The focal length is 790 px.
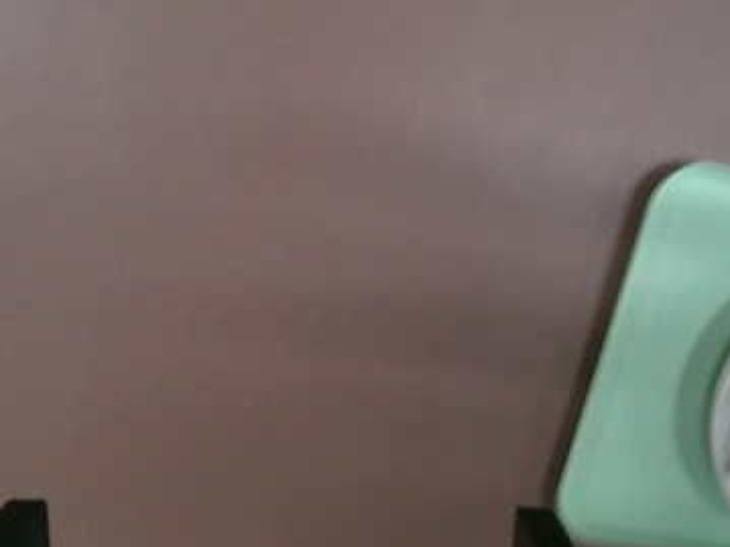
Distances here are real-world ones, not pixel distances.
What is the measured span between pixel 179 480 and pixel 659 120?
14.86 inches

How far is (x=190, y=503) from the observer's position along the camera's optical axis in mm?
490

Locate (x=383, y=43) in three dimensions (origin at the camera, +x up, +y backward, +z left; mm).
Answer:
(134, -457, -10)

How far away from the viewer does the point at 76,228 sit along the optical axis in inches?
17.34

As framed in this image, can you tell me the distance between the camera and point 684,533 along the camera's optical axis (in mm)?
572

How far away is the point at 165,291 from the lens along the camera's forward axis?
45.9 centimetres

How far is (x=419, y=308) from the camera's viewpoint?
49.6 centimetres

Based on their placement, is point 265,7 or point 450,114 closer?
point 265,7

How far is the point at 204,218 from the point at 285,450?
155mm

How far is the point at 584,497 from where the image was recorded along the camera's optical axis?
548 millimetres

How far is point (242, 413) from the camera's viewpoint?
485 millimetres

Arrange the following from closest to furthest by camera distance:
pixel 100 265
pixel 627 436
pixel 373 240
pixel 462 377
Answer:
1. pixel 100 265
2. pixel 373 240
3. pixel 462 377
4. pixel 627 436

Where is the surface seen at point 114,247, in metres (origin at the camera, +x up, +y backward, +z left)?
(0.015, -0.447, 0.144)

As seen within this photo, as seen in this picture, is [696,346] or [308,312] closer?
[308,312]

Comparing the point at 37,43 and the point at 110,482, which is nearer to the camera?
the point at 37,43

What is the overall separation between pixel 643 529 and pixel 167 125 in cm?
42.3

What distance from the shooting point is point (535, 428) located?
53.3cm

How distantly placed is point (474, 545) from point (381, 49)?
0.332m

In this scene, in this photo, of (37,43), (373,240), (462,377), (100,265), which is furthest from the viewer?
(462,377)

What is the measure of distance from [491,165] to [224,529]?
283mm

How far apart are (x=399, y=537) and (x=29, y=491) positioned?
23.6 centimetres

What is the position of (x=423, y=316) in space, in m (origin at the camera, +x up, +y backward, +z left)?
(-0.026, -0.498, -0.036)

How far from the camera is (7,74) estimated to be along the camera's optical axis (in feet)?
1.365
